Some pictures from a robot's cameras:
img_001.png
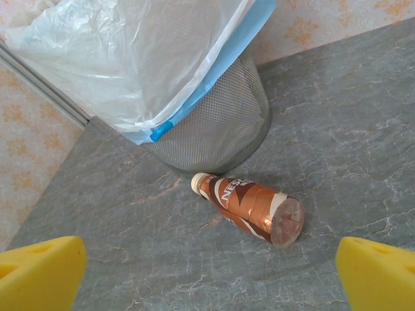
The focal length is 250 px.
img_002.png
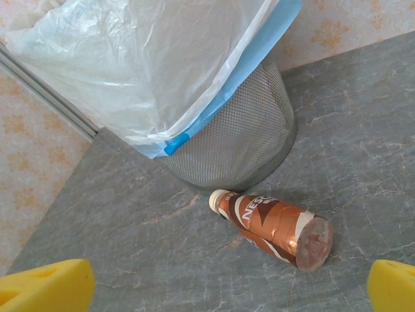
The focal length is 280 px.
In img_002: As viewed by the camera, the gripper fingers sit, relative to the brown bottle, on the left.
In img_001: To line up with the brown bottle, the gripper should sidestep right.
